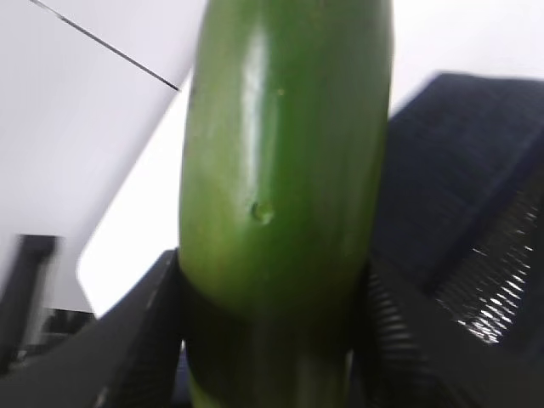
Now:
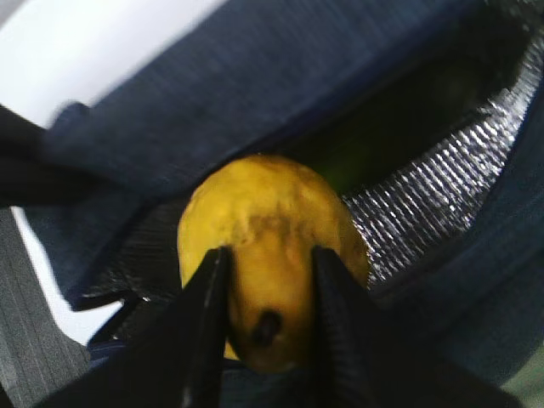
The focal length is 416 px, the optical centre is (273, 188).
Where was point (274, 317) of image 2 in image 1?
moved
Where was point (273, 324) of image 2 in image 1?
moved
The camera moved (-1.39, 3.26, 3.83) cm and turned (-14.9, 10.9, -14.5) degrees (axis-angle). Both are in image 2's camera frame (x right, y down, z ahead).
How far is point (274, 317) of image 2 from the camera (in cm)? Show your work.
Match in image 1: it moved, so can't triangulate
Depth by eye ≈ 10.0 cm
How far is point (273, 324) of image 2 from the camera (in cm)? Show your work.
Match in image 1: it moved, so can't triangulate
Depth by eye ≈ 9.9 cm
